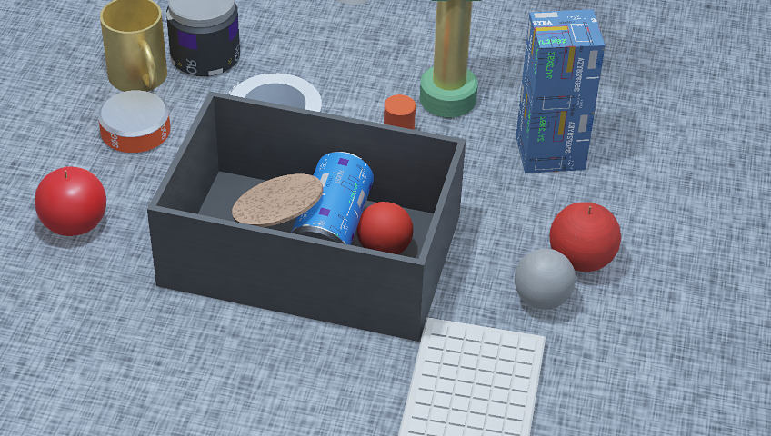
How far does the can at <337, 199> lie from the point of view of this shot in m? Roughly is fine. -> 1.7 m
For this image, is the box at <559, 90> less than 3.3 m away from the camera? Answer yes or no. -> Yes
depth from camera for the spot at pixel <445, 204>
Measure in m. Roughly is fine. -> 1.6 m
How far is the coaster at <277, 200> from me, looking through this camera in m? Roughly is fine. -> 1.7 m
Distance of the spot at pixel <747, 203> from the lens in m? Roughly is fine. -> 1.8 m
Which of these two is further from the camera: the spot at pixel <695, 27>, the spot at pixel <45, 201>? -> The spot at pixel <695, 27>
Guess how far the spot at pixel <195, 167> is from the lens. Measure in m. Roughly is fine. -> 1.7 m
